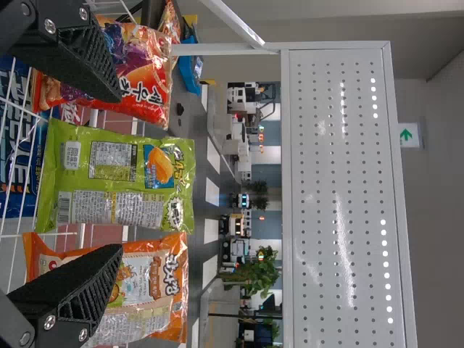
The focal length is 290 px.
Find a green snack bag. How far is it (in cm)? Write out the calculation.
Position in the image: (105, 177)
Opposite edges: (43, 175), (191, 191)
Apparent size = √((191 - 43)² + (191 - 175)²) = 149 px
Real size ≈ 21.9 cm
Depth = focal length × real size / apparent size = 290 × 21.9 / 149 = 42.6 cm
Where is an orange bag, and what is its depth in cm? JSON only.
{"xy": [148, 300], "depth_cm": 39.9}
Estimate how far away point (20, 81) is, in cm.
41.4
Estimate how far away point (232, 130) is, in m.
7.652
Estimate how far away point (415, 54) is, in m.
2.259
